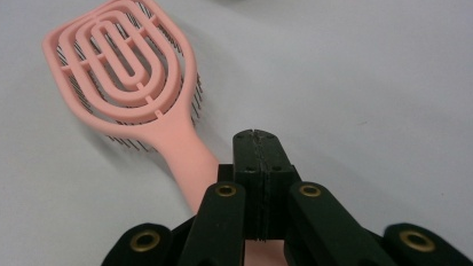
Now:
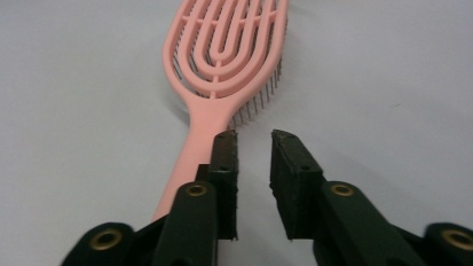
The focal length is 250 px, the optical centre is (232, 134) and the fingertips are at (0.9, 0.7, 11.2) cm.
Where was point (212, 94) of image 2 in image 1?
[157, 113]
